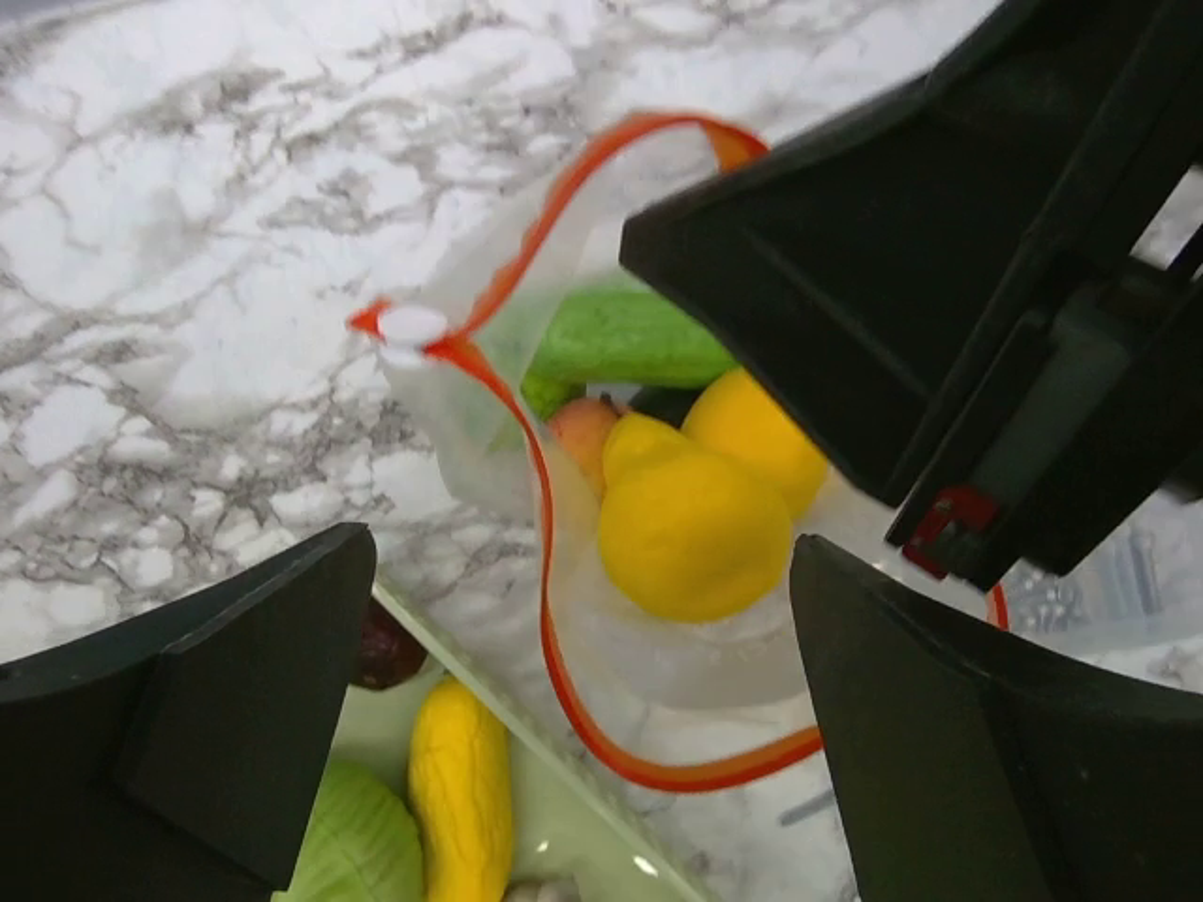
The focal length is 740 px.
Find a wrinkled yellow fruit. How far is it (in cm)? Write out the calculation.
Location: (457, 743)
Edge pixels: (411, 793), (510, 787)
Span in the image = √((510 - 411)² + (793 - 787)²) = 99 px
Actual span ≈ 4.9 cm
Distance from the camera = focal length × actual span / span in the image = 740 × 4.9 / 99 = 36.6 cm
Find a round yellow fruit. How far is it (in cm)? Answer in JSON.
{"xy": [782, 459], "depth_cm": 29.0}
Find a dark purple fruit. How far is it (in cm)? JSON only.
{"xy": [390, 658], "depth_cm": 36.0}
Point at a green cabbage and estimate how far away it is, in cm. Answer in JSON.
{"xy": [361, 850], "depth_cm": 31.6}
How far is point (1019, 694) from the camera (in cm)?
7.0
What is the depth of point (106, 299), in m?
0.429
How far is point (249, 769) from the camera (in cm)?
9.9
